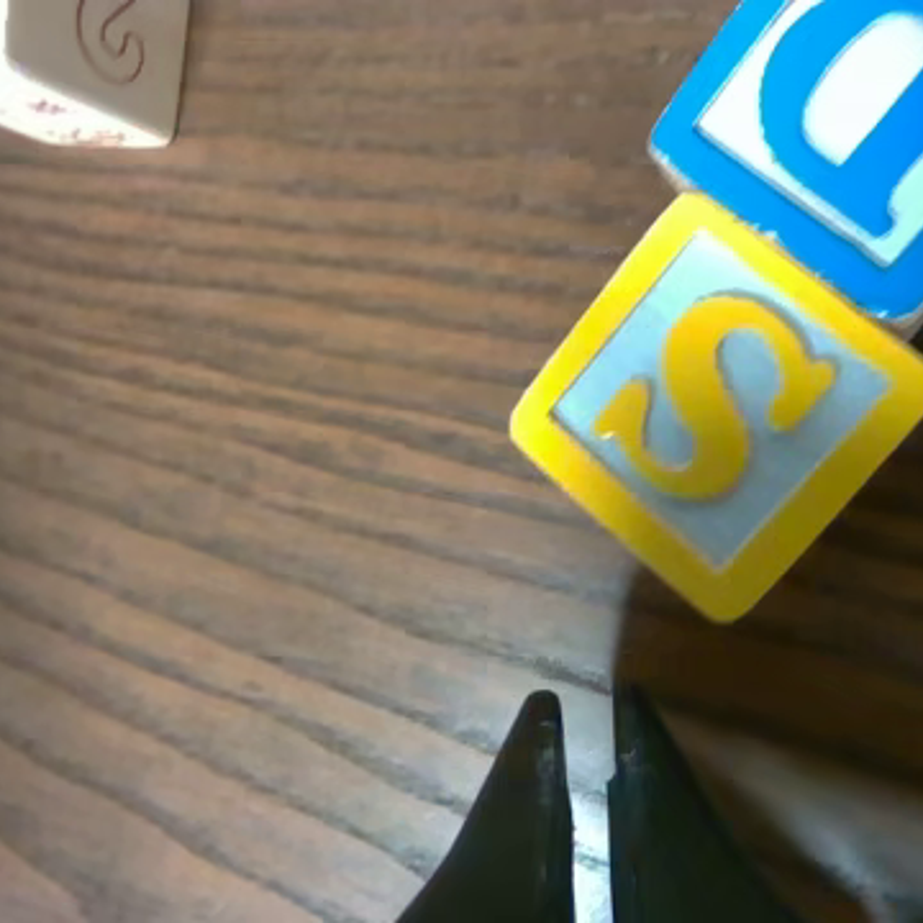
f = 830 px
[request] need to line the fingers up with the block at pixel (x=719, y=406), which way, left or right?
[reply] right
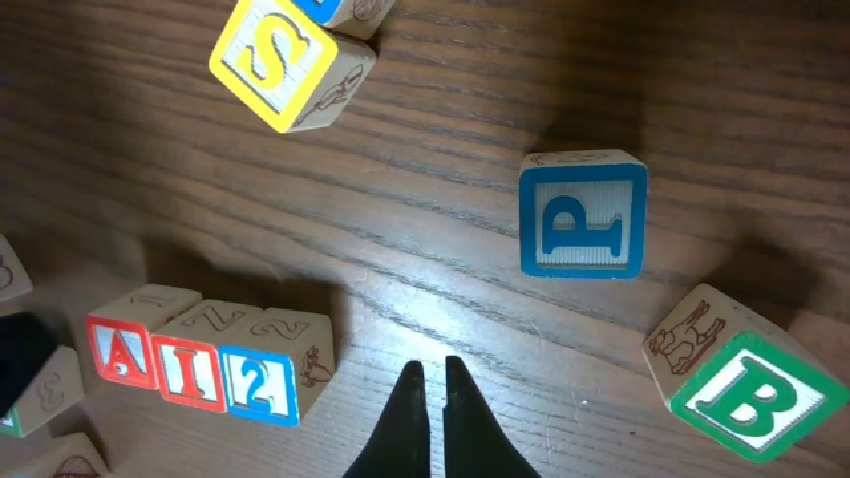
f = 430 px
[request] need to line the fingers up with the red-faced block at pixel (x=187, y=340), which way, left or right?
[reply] left
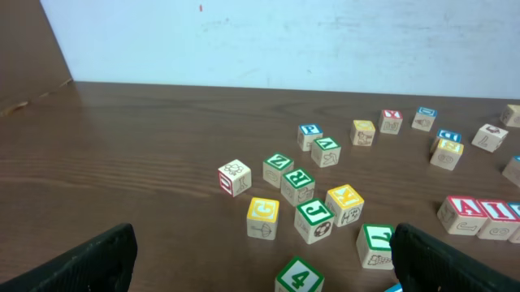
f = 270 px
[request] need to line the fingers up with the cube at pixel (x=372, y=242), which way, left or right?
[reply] right
